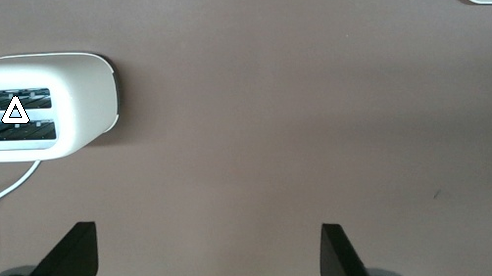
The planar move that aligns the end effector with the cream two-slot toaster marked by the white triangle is 28.2 cm to the left and 2.4 cm up.
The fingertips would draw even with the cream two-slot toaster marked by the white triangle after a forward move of 34.6 cm.
